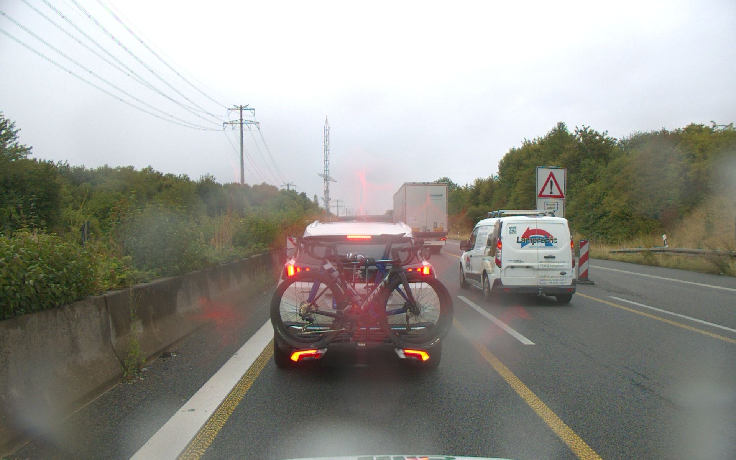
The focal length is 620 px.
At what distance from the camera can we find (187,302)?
887cm

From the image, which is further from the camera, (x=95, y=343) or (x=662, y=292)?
(x=662, y=292)

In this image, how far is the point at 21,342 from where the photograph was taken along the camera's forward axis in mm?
4579

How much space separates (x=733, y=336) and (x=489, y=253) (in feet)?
16.7

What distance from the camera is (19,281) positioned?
14.8 ft

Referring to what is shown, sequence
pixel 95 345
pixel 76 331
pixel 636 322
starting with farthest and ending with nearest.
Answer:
pixel 636 322, pixel 95 345, pixel 76 331

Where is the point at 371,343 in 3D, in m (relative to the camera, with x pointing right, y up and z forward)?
(-0.02, -0.98, 5.45)

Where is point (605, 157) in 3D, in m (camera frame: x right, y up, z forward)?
(21.15, 6.02, 56.59)

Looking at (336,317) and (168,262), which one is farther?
(168,262)

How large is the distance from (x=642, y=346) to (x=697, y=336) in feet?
4.90

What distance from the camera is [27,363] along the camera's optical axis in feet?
15.2

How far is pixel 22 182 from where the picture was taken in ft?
143

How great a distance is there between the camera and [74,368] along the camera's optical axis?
5.31 m

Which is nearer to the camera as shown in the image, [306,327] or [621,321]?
[306,327]

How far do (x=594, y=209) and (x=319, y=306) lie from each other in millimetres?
41961

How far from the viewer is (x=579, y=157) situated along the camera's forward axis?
5640 centimetres

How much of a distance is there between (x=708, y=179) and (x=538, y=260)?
29.9 meters

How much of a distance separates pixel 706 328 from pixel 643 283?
833cm

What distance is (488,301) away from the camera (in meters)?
13.0

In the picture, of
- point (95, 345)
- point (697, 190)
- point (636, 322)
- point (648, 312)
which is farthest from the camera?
point (697, 190)

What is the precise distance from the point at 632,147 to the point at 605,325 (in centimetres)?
4674

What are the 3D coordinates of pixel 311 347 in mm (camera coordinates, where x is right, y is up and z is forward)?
(-553, -1019, 5461)

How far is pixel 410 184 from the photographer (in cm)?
3623
